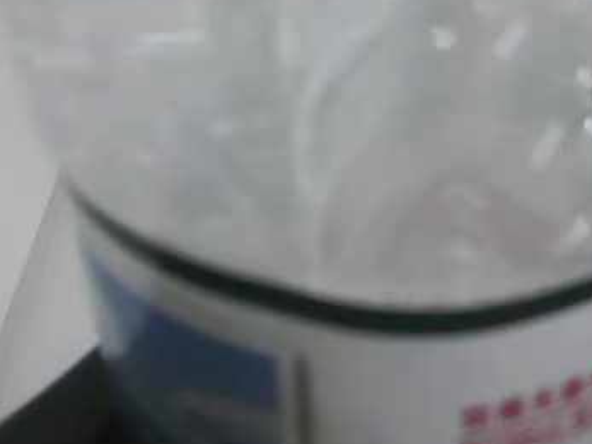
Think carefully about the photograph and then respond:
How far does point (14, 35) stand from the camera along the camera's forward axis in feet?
1.59

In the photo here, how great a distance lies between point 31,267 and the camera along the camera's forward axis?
20.13 inches

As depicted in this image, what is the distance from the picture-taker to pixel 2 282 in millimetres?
505

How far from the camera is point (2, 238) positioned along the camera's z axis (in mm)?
500

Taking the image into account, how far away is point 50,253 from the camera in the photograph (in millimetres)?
509

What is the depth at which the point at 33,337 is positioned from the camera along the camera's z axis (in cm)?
49.3

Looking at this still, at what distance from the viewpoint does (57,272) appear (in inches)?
19.81
